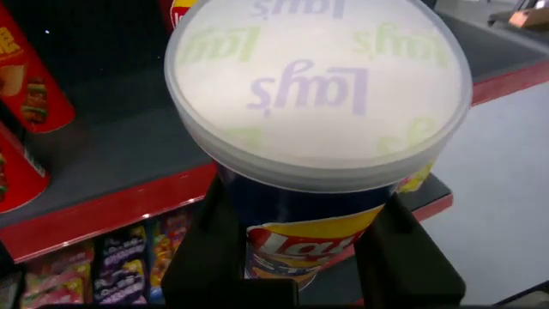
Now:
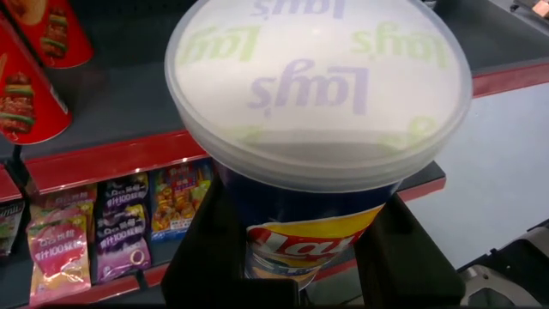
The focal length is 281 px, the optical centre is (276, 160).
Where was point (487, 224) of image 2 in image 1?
[510, 237]
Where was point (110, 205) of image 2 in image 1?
[107, 264]
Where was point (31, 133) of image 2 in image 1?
[4, 201]
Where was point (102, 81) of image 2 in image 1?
[82, 140]
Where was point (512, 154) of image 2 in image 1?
[520, 160]
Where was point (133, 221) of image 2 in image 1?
[131, 277]
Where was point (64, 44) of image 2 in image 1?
[45, 109]
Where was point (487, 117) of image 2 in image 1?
[486, 126]
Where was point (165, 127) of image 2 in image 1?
[142, 178]
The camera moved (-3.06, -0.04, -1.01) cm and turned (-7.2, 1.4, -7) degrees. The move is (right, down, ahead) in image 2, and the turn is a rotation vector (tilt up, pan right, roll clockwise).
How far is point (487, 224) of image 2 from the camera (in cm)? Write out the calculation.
Match in image 1: (510, 237)
Lens distortion: small
Corrected for the turn = (510, 237) rotated by (7.2, -1.4, 7) degrees = (483, 225)
Disparity in x = 483 - 487 = -4 px, too small to triangulate
Depth by eye ~ 134.5 cm
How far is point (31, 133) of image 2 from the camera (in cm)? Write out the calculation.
Match in image 1: (4, 201)
Lens distortion: small
Corrected for the turn = (4, 201) rotated by (7.2, -1.4, 7) degrees = (-10, 132)
Disparity in x = -10 - 31 = -41 px
Pixels from centre = -10 - 276 = -286 px
Depth = (focal length * move right - pixels from centre * move ahead) / disparity = (281 * (-3.06) - (-286) * (-1.01)) / (-41) = (-859.86 - 288.86) / (-41) = -1148.72 / (-41) = 28.0 cm
